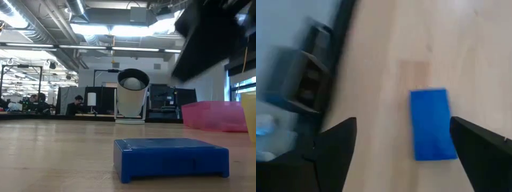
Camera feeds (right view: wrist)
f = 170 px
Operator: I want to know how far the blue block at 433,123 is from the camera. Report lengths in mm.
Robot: About 152 mm.
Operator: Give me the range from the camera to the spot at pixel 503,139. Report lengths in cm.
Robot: It's 7.2 cm away.
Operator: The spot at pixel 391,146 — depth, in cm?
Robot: Maybe 16.4 cm.
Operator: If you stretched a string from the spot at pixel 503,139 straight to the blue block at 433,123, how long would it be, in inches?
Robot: Roughly 3.2 in.
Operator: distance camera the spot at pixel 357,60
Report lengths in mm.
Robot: Its depth is about 200 mm.
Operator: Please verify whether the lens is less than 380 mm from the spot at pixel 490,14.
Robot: Yes
